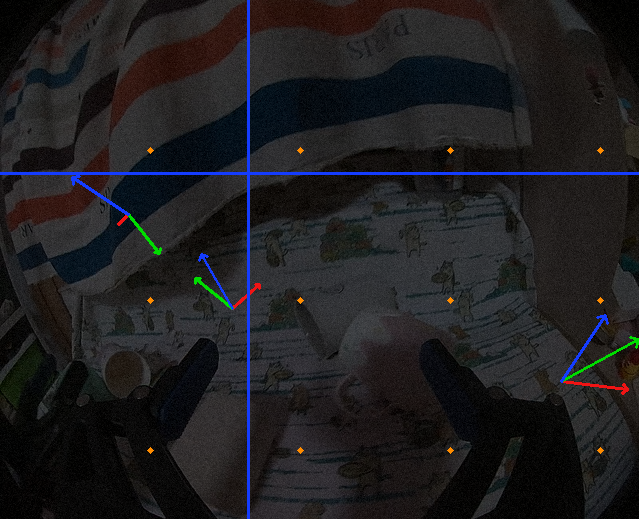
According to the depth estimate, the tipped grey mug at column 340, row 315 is 26.8 cm from the camera.
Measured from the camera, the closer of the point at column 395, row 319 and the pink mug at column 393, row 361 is the pink mug at column 393, row 361.
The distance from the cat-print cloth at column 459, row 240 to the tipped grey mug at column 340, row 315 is 21.6 cm.
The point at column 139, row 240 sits 24.1 cm from the camera.
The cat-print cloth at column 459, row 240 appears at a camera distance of 32.2 cm.
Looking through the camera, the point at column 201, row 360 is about 8.8 cm away.
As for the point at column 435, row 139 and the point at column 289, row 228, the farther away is the point at column 289, row 228.
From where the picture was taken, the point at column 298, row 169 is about 24.2 cm away.
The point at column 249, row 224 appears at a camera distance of 37.6 cm.
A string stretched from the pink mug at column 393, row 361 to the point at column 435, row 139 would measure 23.9 cm.
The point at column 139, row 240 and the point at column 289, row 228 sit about 20.3 cm from each other.
